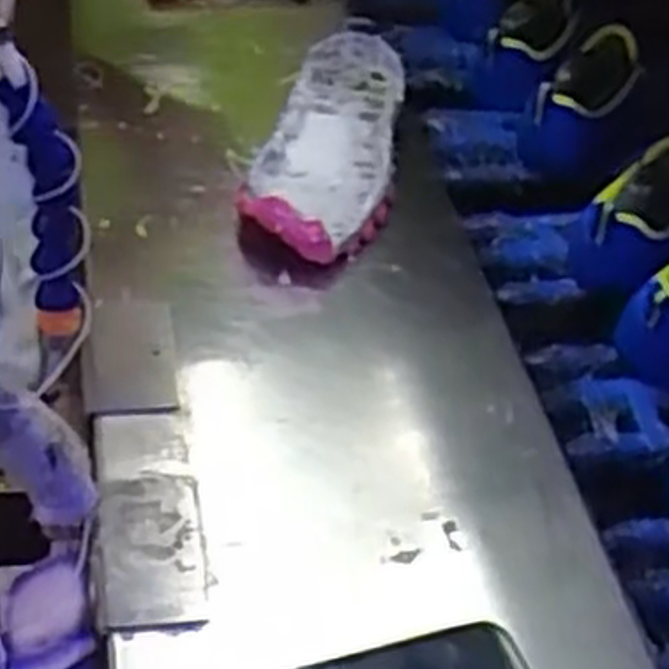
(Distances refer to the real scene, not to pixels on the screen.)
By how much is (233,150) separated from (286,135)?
38 mm

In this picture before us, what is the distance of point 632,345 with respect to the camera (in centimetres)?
73.3

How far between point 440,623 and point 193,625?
0.365 feet

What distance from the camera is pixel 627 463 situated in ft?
2.345

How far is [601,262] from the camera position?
31.83 inches

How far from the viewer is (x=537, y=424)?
66.9 centimetres

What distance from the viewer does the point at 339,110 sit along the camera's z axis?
88.1cm

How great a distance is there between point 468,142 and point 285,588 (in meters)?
0.499

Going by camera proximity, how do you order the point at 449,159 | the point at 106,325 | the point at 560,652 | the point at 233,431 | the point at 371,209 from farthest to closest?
the point at 449,159, the point at 371,209, the point at 106,325, the point at 233,431, the point at 560,652

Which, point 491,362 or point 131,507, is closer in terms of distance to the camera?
point 131,507

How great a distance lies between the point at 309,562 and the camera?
1.884 ft

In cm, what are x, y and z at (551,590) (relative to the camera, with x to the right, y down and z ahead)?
(10.3, 12.2, 57.9)

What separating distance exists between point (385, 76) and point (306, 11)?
215 mm

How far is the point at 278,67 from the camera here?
0.974 meters

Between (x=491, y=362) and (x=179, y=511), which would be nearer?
(x=179, y=511)

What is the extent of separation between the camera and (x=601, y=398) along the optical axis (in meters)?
0.743

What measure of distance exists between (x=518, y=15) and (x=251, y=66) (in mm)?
217

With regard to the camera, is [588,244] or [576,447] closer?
[576,447]

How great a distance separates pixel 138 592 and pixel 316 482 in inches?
4.55

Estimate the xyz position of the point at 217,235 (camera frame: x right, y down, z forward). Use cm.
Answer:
(-7.4, -6.3, 76.6)

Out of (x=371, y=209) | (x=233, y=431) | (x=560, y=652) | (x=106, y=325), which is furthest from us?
(x=371, y=209)

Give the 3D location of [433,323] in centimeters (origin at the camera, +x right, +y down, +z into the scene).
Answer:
(5.9, -0.6, 73.0)

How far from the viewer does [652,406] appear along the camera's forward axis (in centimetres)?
74.5
